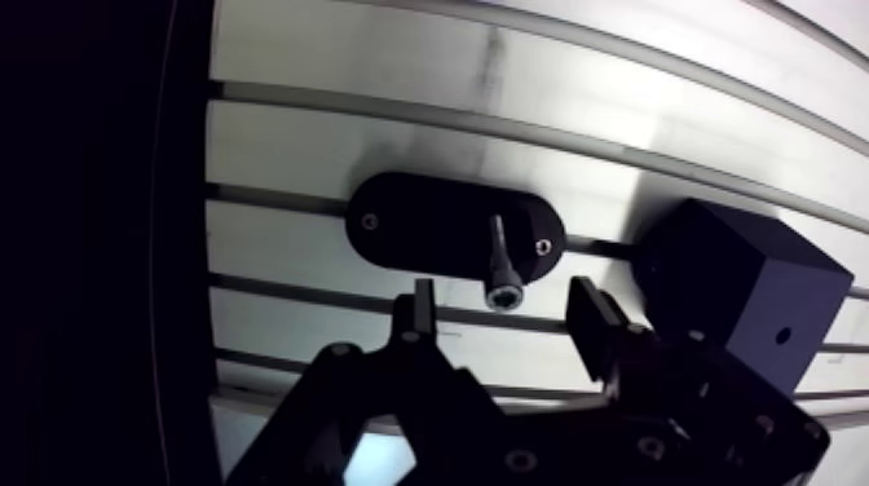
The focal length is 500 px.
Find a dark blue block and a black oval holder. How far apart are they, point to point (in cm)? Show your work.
Dark blue block: at (744, 299), depth ≈ 17.9 cm
Black oval holder: at (427, 230), depth ≈ 22.2 cm
Offset in the image plane ≈ 13.9 cm
Depth offset = 22.2 − 17.9 = 4.3 cm
Total distance = √(offset in the image plane² + depth offset²) = √(13.9² + 4.3²) = 14.5 cm
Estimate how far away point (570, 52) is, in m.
0.200
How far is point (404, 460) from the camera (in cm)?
29.0
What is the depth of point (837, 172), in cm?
22.2
